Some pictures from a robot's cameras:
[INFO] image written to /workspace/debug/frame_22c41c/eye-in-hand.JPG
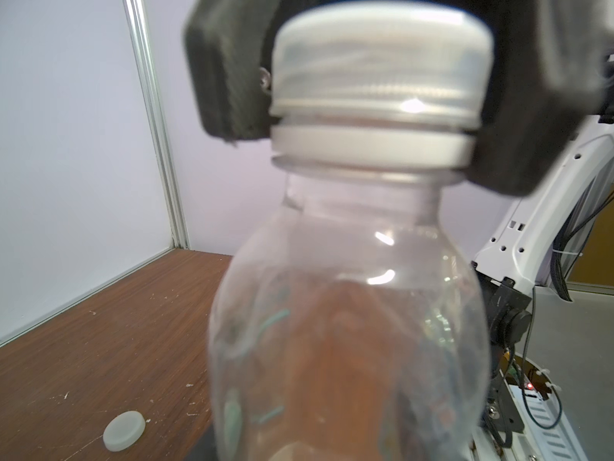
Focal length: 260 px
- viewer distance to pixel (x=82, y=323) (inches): 19
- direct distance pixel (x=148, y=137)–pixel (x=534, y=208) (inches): 31
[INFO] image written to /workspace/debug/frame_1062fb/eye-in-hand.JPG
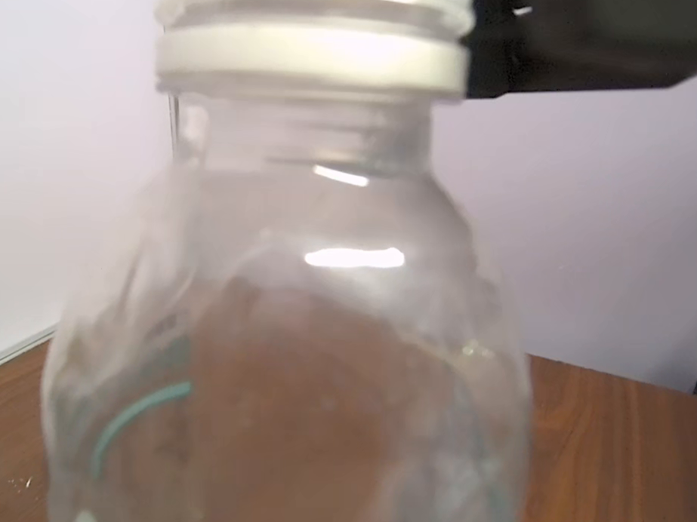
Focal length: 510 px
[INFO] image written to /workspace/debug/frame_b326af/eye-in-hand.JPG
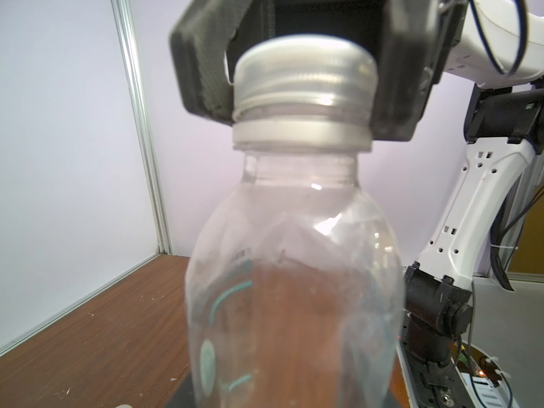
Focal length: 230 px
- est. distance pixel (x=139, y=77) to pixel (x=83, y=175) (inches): 12
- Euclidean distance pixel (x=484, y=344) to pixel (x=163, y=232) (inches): 34
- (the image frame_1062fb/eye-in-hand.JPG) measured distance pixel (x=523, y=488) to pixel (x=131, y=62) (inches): 25
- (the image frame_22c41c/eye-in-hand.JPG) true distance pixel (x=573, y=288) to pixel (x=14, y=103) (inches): 44
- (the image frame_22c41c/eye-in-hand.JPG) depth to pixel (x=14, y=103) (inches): 18
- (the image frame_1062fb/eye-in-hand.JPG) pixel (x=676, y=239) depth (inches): 24
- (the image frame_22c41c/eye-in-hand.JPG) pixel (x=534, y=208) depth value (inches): 11
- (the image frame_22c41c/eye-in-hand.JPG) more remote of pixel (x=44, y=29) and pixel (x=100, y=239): pixel (x=100, y=239)
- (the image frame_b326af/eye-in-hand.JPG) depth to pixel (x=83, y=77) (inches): 22
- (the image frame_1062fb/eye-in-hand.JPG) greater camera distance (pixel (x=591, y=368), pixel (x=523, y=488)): pixel (x=591, y=368)
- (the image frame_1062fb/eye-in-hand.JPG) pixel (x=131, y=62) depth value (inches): 26
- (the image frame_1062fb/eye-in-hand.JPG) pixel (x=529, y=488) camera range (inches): 18
